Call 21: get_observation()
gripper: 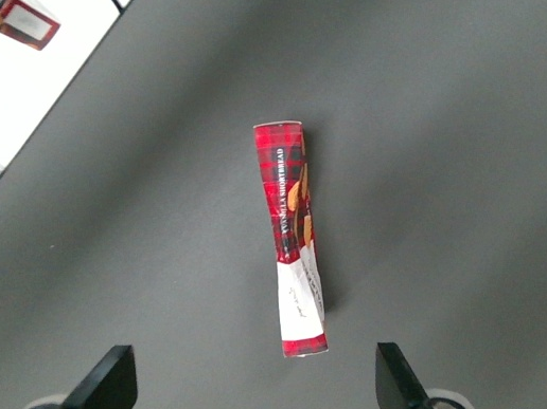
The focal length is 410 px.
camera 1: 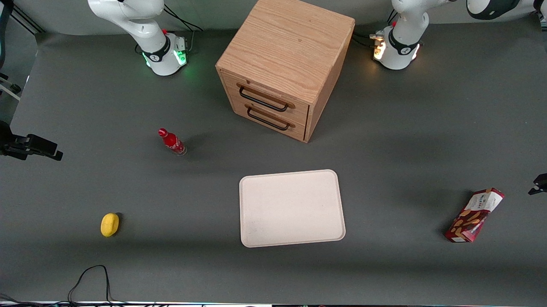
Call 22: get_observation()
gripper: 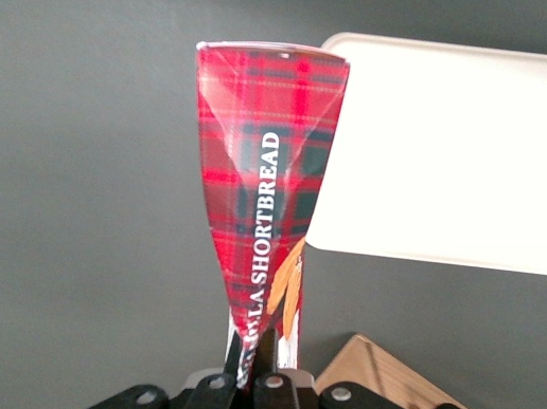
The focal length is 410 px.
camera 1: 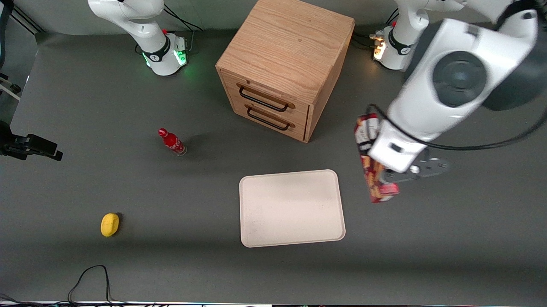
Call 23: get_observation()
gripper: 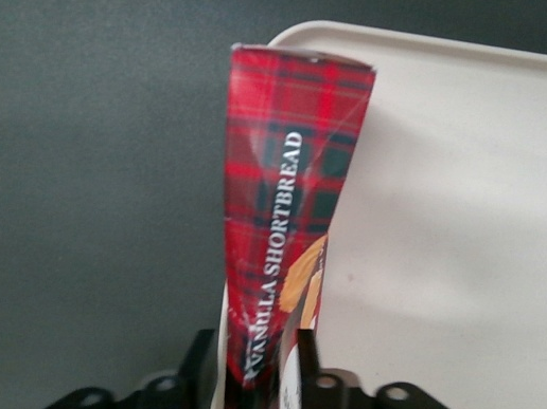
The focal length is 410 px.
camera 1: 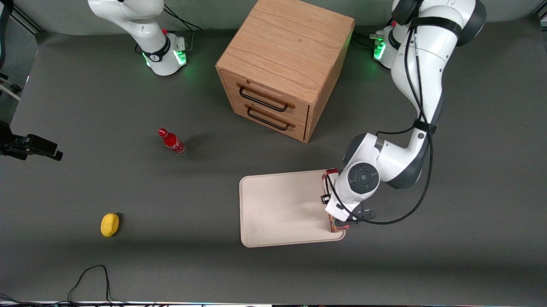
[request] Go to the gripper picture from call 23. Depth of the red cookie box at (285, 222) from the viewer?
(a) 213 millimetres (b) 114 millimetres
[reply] (b) 114 millimetres
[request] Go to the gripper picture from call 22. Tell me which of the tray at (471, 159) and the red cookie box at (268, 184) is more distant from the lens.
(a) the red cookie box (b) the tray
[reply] (b) the tray
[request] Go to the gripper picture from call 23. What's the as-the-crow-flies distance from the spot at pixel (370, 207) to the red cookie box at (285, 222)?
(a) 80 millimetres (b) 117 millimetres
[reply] (b) 117 millimetres
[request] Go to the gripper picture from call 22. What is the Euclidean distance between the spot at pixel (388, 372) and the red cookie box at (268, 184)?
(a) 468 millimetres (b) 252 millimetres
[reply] (a) 468 millimetres
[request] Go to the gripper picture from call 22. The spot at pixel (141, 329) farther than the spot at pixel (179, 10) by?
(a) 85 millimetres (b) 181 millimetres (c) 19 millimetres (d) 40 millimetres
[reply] (a) 85 millimetres
